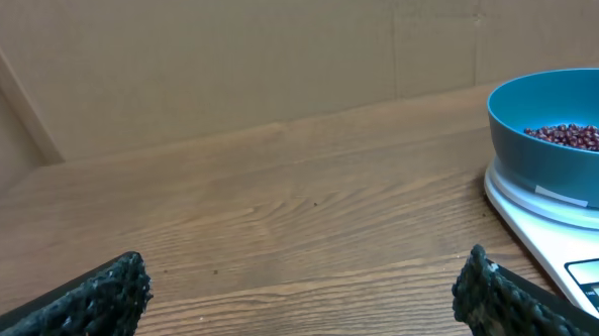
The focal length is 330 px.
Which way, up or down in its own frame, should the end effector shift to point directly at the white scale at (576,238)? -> It's down.
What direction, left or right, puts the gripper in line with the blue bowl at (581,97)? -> Right.
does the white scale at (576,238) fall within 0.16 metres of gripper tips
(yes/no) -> no
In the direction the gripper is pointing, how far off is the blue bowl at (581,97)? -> It's 255 millimetres.
